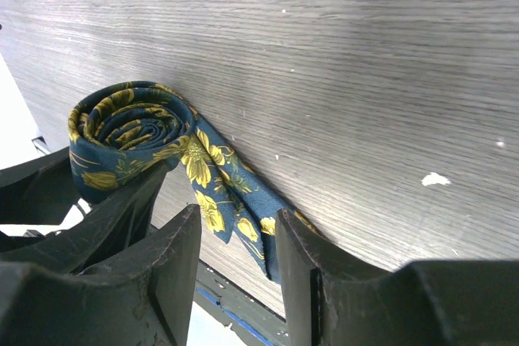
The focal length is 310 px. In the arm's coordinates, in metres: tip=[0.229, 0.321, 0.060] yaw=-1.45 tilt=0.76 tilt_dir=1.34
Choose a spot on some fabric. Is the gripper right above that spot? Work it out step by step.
Fabric: at (138, 127)
Spot straight below the gripper: (295, 169)
Error right in the image ≈ -0.097 m
Error up in the image ≈ 0.010 m
Image right, in the arm's axes = (cos(yaw), sin(yaw)) = (cos(-1.45), sin(-1.45)) = (0.121, -0.993)
Image up, in the arm's axes = (-sin(yaw), cos(yaw)) = (0.993, 0.121)
Move = error right × image right + error up × image up = -0.097 × (0.121, -0.993) + 0.010 × (0.993, 0.121) = (-0.002, 0.098) m
Goal = tip + move = (0.229, 0.321) + (-0.002, 0.098) = (0.227, 0.419) m
Distance to move = √((-0.002)² + 0.098²) = 0.098 m
Lined up (within 0.02 m)? 0.098 ≥ 0.02, so no
